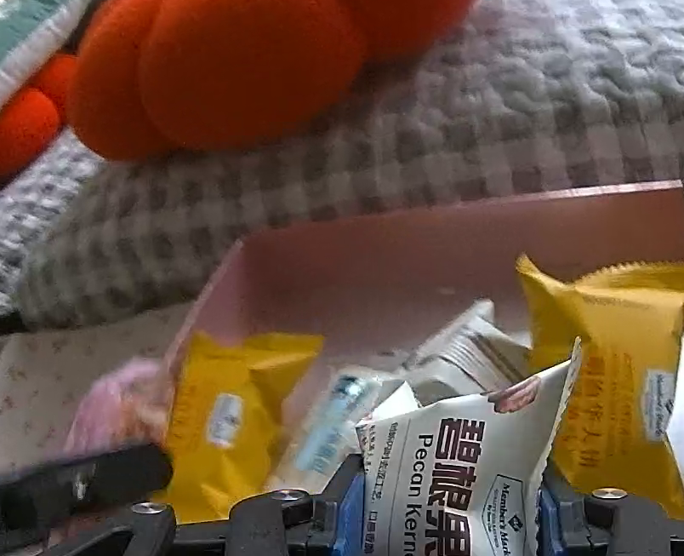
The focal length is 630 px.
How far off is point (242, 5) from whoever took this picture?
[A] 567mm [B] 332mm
B

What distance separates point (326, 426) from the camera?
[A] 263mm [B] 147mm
A

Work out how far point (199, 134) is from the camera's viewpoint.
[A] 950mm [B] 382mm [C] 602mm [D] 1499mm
B

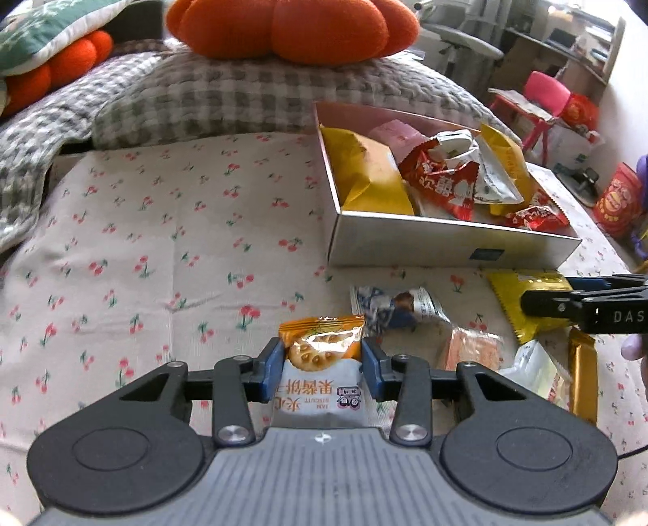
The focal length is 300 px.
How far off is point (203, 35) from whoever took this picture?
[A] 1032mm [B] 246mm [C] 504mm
B

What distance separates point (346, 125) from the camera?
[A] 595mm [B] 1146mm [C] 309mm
C

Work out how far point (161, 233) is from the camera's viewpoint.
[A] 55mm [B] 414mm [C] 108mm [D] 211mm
D

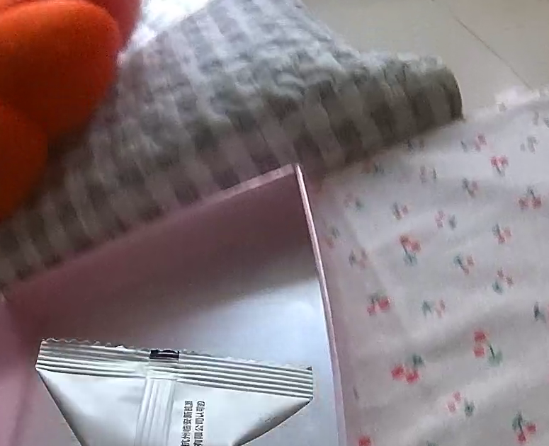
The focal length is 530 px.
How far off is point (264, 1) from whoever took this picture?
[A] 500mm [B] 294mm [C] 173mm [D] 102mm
A

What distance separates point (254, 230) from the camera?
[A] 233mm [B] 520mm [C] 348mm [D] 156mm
C

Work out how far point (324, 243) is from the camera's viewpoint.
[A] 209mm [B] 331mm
B

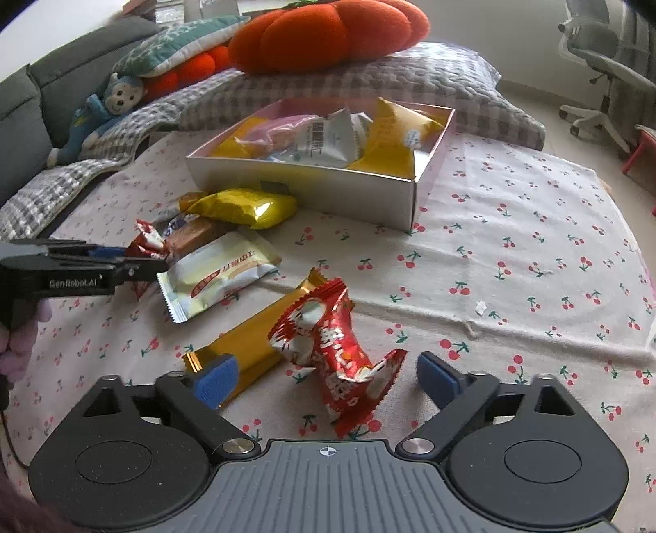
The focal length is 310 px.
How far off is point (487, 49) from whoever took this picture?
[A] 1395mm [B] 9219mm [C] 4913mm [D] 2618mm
A

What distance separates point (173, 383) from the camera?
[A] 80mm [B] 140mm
A

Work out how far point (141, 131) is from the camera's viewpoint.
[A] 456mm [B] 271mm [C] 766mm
A

